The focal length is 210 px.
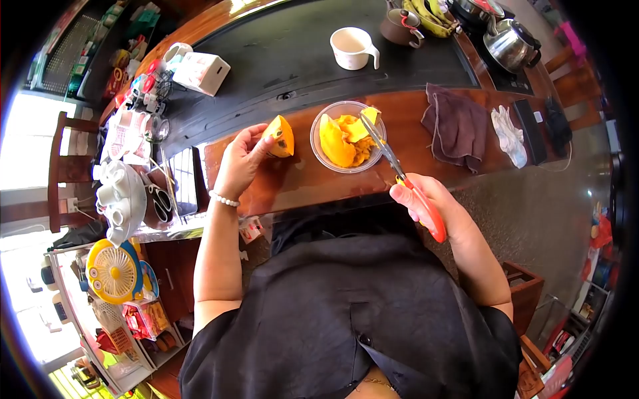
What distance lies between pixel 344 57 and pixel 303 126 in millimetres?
158

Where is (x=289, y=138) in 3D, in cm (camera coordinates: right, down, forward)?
(-4.1, -11.5, 34.8)

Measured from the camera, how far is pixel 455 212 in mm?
214

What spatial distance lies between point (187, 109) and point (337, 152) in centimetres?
44.0

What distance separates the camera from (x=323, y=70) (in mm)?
370

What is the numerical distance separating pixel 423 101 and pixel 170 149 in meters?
0.62

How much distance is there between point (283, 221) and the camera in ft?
1.79

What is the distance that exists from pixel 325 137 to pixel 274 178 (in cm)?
17.1

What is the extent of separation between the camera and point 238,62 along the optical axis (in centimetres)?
40.2

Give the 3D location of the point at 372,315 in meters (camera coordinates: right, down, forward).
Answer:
(0.061, 0.114, 0.181)

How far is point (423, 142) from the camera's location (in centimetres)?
32.1

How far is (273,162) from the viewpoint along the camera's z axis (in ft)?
1.41

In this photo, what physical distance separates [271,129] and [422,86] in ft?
1.03

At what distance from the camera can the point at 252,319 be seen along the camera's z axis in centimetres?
20.6

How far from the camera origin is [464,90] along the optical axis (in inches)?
11.56

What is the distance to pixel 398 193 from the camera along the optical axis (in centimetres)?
23.5

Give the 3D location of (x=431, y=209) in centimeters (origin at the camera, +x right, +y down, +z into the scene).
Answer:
(14.1, 0.7, 21.3)

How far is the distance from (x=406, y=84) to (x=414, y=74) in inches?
1.65
